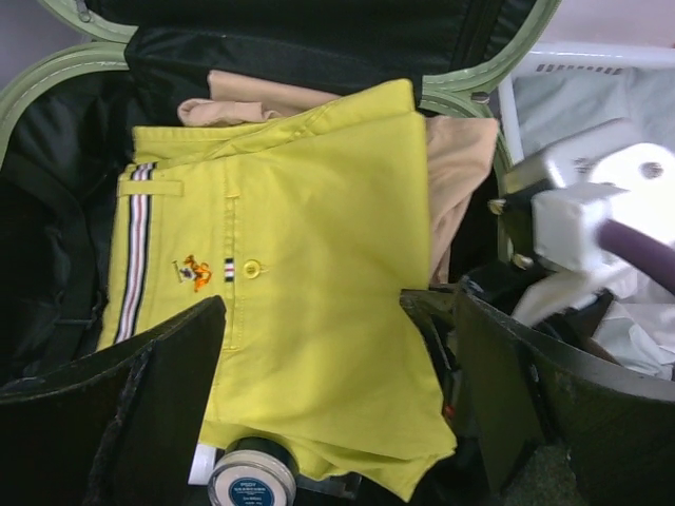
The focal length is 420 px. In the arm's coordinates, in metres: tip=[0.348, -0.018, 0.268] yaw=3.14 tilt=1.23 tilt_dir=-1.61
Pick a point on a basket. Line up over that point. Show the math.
Basket: at (554, 57)
Spot straight below the gripper: (320, 357)
Error right in the picture ≈ 0.223 m
Error up in the picture ≈ 0.282 m
Picture right, in the arm's axes = (cos(yaw), sin(yaw)) = (cos(3.14), sin(3.14)) = (-1.000, 0.002)
Picture up, in the arm's axes = (-sin(yaw), cos(yaw)) = (-0.002, -1.000)
Move = error right × picture right + error up × picture up = 0.223 × (-1.000, 0.002) + 0.282 × (-0.002, -1.000) = (-0.224, -0.282) m
New position = tip + move = (0.348, -0.018) + (-0.224, -0.282) = (0.124, -0.300) m
Length of the move = √((-0.224)² + (-0.282)²) = 0.360 m
Lined up already (within 0.02 m)? 0.360 ≥ 0.02, so no
